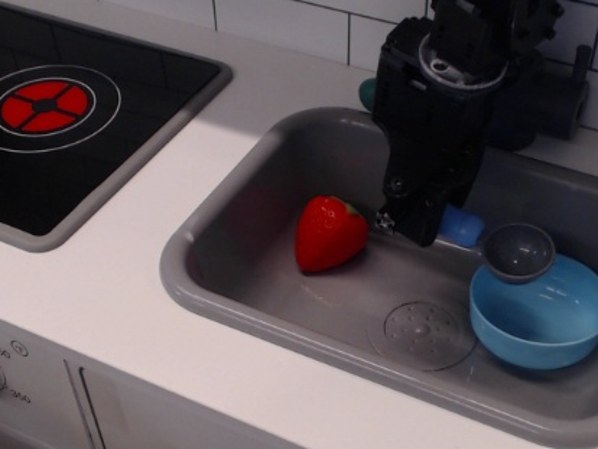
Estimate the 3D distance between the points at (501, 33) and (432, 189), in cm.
8.3
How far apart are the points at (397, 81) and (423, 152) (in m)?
0.036
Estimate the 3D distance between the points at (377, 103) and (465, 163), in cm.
6.4
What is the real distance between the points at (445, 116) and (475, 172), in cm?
7.0
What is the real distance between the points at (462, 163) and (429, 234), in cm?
4.2
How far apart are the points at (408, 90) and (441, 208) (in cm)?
6.5
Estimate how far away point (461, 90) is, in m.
0.380
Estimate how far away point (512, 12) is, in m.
0.345
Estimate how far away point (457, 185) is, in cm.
47.1
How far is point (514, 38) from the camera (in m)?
0.360
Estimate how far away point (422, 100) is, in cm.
40.3
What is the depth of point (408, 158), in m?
0.415
